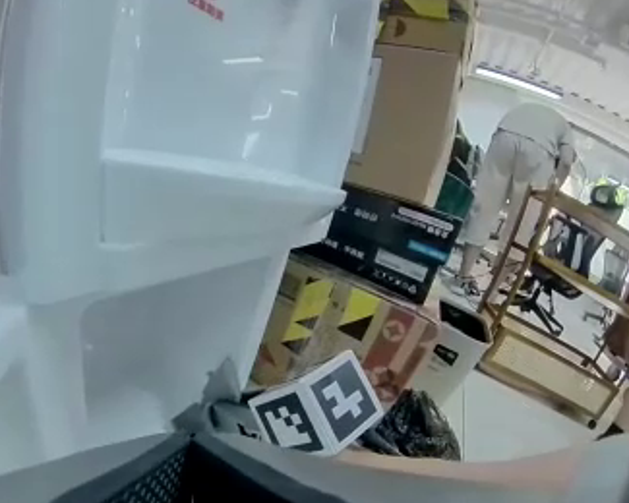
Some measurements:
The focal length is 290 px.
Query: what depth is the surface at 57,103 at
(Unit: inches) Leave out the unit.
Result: 2.5
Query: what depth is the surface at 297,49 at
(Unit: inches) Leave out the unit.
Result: 9.1
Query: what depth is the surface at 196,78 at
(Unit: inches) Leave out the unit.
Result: 5.9
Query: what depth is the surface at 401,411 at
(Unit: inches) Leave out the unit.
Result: 26.7
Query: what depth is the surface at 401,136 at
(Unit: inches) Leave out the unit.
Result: 17.5
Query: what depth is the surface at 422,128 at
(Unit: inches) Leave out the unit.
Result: 17.1
